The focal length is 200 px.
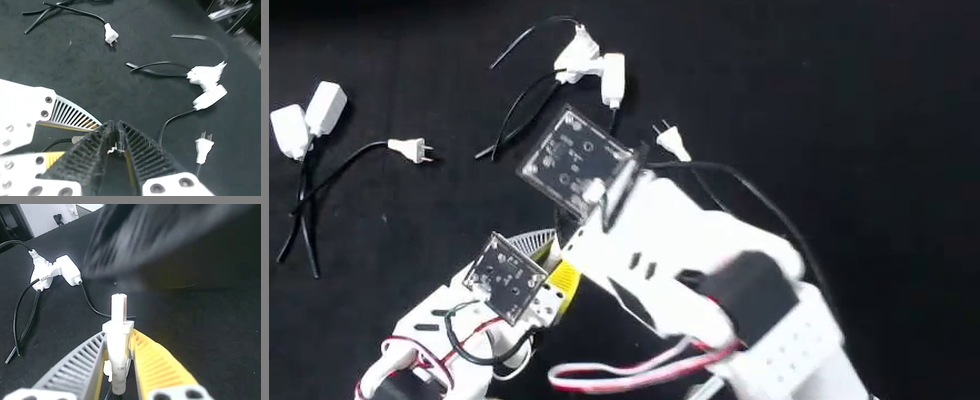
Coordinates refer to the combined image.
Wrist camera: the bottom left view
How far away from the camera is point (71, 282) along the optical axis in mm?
331

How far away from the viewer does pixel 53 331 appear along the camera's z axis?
28.5 cm

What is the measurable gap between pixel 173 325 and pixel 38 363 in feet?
0.612

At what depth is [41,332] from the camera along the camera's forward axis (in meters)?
0.286

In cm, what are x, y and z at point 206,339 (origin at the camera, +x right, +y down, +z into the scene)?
(9.9, 4.9, 26.3)

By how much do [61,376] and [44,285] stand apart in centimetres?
28.0

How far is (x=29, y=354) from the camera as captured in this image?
0.871 ft

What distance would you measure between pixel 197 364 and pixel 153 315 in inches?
3.46

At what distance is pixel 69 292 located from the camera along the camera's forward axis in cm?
33.4

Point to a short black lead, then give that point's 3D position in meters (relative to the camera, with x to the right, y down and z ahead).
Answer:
(89,302), at (-0.066, 0.000, 0.313)

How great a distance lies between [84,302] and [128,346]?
212 mm

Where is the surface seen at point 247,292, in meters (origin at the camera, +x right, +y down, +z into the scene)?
(0.180, -0.015, 0.310)

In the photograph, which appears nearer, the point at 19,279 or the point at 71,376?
the point at 71,376

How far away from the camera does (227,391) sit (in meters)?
0.220

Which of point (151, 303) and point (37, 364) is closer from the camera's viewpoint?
point (37, 364)

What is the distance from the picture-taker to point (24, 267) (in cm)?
38.8

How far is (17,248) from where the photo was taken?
43.6cm

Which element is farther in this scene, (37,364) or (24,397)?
(37,364)
